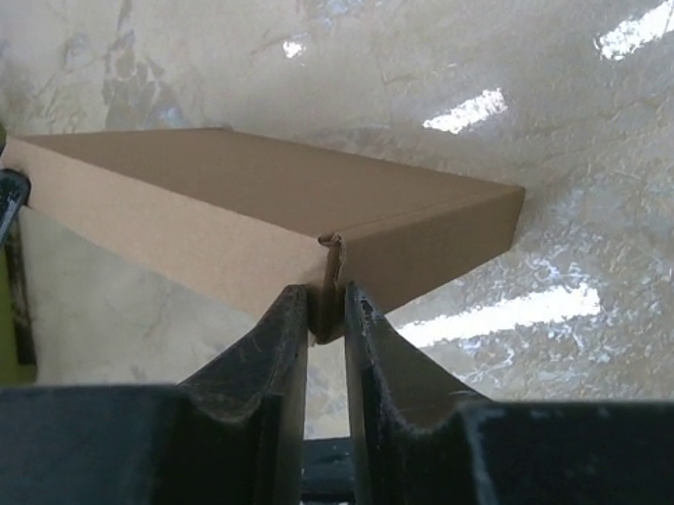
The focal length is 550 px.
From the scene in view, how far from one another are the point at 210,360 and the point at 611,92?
190 millimetres

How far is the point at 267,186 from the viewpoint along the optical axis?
0.644 feet

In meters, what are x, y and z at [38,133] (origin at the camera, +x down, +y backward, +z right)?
(-0.114, -0.513, -0.285)

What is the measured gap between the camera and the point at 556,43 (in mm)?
216

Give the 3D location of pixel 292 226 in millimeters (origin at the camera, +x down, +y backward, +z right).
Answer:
(-7, -151, -12)

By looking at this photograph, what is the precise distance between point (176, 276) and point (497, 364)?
161mm

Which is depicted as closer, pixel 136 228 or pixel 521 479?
pixel 521 479

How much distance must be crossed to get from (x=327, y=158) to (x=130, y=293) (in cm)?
27.7

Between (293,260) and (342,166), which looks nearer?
(293,260)

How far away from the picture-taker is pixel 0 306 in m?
0.595

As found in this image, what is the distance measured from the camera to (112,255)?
476 mm

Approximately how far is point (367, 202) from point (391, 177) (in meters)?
0.052

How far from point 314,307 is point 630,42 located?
15.8 centimetres

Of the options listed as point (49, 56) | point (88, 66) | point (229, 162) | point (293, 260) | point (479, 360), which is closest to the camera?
point (293, 260)

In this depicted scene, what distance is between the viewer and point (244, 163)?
0.777 feet

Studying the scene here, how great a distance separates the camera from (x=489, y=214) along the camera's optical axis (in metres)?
0.213

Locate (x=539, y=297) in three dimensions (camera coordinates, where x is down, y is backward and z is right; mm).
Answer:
(20, -245, 90)

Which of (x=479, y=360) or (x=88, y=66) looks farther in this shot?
(x=88, y=66)

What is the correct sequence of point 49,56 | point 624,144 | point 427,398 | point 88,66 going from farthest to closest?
point 49,56, point 88,66, point 624,144, point 427,398

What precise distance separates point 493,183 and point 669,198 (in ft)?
0.221

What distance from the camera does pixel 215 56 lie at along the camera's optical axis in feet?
1.115

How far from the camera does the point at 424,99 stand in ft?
0.845

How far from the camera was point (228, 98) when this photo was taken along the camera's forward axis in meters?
0.341
